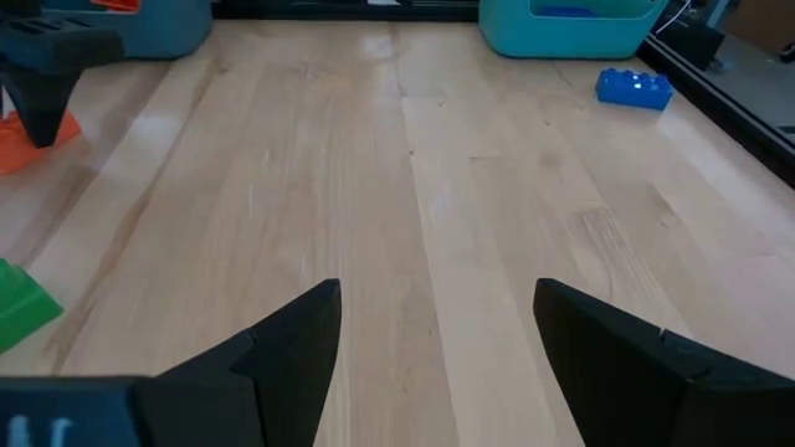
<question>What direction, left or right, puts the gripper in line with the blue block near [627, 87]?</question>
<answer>Right.</answer>
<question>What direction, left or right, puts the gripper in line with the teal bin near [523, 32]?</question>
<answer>Right.</answer>
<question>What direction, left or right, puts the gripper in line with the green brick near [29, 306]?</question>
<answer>Left.</answer>
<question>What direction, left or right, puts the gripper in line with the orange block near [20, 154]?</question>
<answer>Left.</answer>
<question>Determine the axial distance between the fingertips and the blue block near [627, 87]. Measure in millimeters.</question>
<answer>307 millimeters from the fingertips.</answer>
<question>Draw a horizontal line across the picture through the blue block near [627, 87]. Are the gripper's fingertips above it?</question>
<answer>No.</answer>
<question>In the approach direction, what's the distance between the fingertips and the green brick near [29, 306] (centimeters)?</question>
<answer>That'd be 7.0 centimeters.</answer>
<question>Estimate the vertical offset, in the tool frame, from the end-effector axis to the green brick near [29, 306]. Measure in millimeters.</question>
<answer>Move the gripper 48 millimeters down.</answer>
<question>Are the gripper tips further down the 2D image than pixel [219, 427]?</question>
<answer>No.</answer>
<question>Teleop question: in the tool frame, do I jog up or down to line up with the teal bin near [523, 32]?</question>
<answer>It's up in the gripper's frame.</answer>
